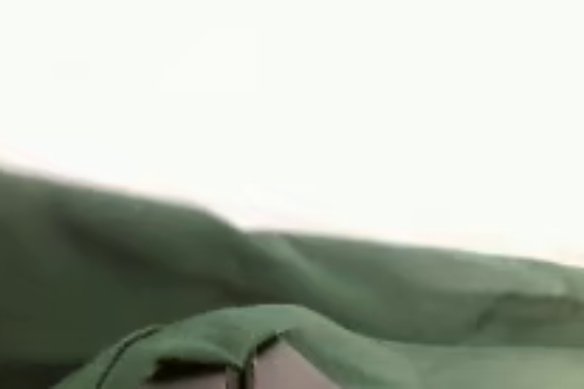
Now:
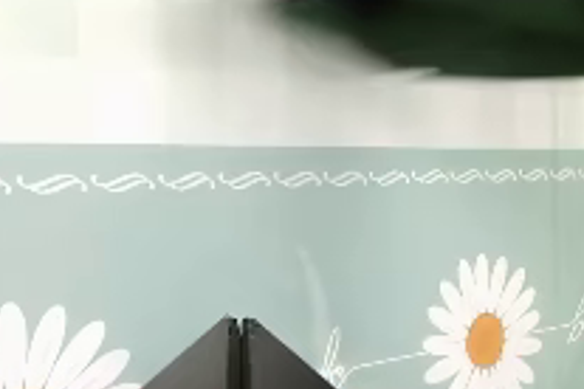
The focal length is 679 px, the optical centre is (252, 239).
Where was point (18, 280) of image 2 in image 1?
out of view
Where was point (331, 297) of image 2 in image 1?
out of view
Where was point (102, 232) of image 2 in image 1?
out of view
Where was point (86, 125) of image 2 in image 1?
out of view
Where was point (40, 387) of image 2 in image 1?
out of view
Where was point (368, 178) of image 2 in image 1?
out of view
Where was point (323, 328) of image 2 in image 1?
out of view
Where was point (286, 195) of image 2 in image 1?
out of view
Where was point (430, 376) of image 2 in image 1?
out of view
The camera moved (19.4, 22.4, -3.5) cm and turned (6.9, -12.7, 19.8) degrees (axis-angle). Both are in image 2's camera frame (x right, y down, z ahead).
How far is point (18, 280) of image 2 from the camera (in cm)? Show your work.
In image 1: out of view, so can't triangulate
Depth by eye: about 30.9 cm
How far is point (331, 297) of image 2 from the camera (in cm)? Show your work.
In image 1: out of view, so can't triangulate
Depth by eye: about 39.8 cm
